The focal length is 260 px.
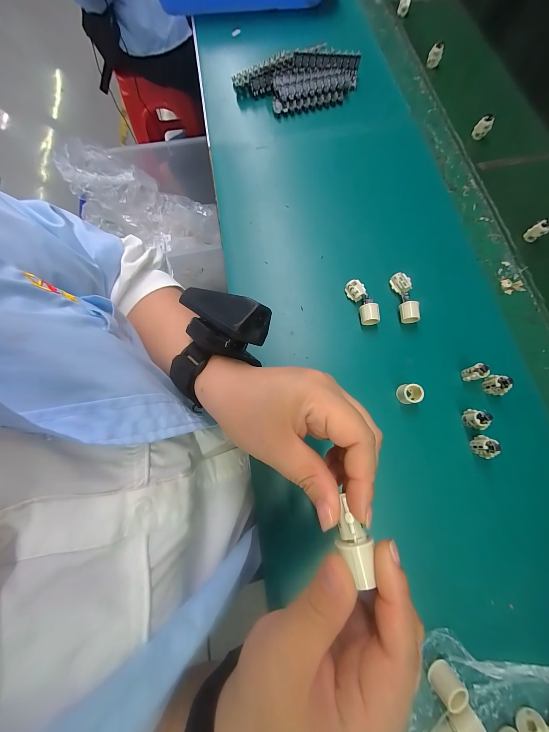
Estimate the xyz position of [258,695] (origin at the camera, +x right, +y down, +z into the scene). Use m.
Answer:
(-0.008, 0.157, 0.125)

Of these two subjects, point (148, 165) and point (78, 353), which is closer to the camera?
point (78, 353)

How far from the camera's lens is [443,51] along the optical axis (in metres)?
0.416

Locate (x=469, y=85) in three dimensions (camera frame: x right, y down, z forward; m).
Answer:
(0.349, -0.502, 0.468)

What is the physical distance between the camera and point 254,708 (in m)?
0.124

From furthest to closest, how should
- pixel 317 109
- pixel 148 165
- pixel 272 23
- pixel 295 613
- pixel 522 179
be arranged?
pixel 148 165, pixel 272 23, pixel 317 109, pixel 522 179, pixel 295 613

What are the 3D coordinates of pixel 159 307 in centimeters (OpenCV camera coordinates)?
(-10.6, -5.4, 24.2)

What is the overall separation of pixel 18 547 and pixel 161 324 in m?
0.162

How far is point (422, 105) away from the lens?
0.390 metres

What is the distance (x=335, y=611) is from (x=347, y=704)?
30 mm

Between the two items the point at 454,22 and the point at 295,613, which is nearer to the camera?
the point at 295,613

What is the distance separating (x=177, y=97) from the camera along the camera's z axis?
0.961 metres

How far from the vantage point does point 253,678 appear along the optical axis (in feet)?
0.428

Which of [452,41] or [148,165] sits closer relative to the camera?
[452,41]

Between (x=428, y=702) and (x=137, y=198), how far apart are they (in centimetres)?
125.1

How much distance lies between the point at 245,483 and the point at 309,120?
1.701ft

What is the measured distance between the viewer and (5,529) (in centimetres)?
11.8

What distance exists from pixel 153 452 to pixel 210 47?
0.730m

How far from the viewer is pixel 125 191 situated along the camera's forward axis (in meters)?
0.816

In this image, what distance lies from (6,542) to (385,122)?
0.560 m

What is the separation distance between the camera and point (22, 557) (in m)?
0.122

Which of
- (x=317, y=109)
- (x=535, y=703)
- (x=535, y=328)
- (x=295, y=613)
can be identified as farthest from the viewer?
(x=317, y=109)

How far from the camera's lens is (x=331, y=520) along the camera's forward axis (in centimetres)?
13.4
